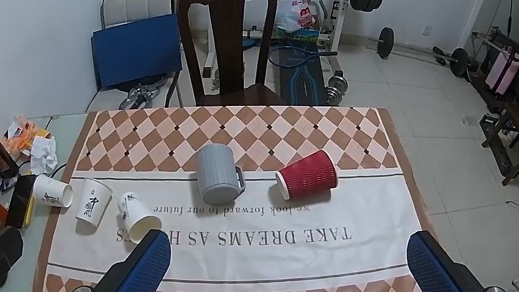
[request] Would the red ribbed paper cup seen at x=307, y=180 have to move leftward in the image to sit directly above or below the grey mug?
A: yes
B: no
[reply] A
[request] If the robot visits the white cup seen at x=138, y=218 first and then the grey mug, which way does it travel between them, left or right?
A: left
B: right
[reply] B
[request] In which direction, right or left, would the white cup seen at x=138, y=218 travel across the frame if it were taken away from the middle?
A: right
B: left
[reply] B
